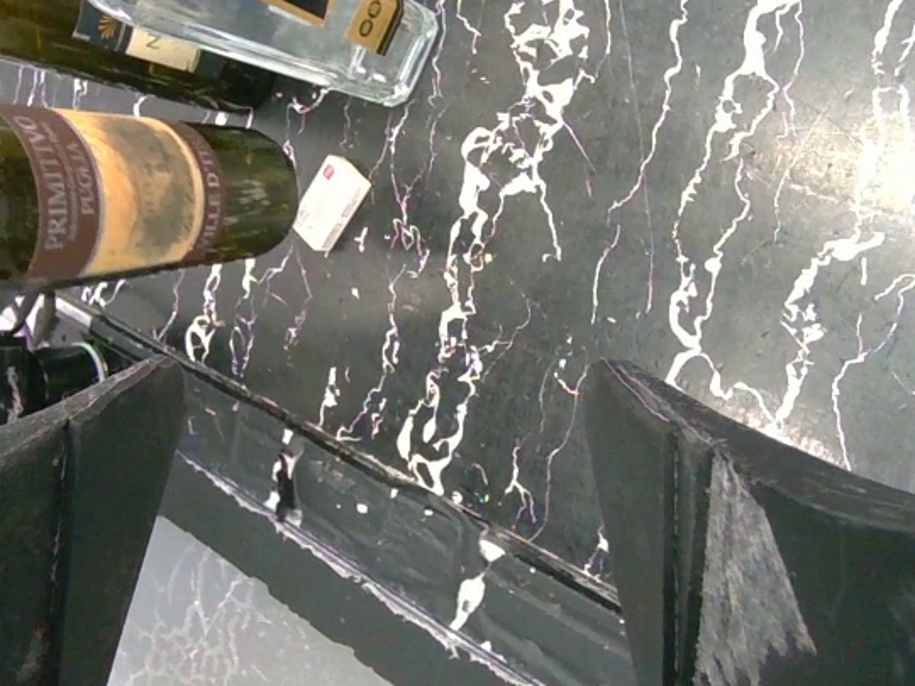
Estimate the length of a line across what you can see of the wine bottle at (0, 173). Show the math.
True size ≈ 6.2 cm
Edges: (0, 105), (0, 278)
Apparent size = 278 - 105 = 173 px
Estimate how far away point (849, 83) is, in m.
0.323
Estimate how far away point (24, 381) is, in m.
0.532
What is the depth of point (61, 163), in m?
0.265
